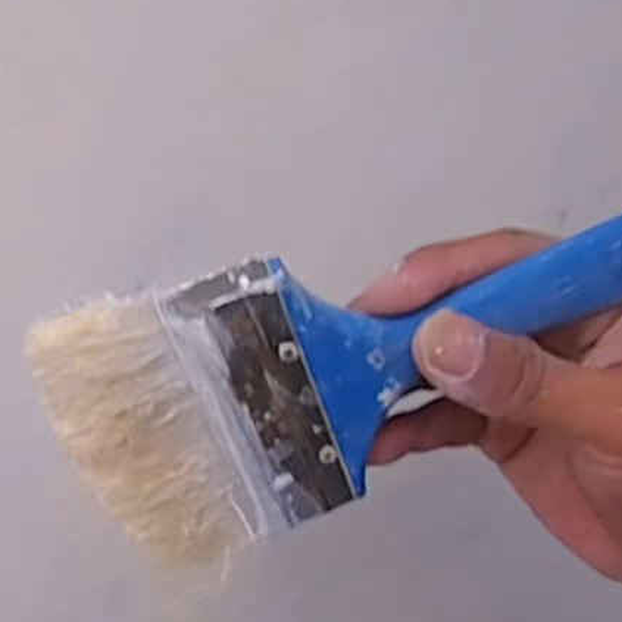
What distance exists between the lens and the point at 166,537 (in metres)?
0.23

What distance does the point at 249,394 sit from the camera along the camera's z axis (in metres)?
0.22

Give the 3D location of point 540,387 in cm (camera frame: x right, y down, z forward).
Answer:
(5.6, 1.9, 21.9)

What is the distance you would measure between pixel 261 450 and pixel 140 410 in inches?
1.30

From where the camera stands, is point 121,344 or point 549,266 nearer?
point 121,344

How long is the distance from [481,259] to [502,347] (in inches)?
0.94

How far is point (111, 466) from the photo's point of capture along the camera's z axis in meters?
0.22

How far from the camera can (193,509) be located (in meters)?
0.23

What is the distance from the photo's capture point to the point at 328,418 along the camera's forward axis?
229 millimetres

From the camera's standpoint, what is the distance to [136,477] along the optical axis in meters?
0.22

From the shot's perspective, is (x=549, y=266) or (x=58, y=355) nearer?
(x=58, y=355)

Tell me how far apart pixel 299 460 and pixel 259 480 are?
11mm

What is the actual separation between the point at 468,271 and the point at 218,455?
78mm

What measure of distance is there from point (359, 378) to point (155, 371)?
50 millimetres

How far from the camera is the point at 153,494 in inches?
8.85

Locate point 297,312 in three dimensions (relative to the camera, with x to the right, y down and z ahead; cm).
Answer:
(-0.3, 0.1, 21.6)

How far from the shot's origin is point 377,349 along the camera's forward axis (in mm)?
226

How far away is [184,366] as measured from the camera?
214 millimetres

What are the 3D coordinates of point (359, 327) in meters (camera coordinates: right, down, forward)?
(0.012, 0.004, 0.224)

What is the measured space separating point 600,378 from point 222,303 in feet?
0.30
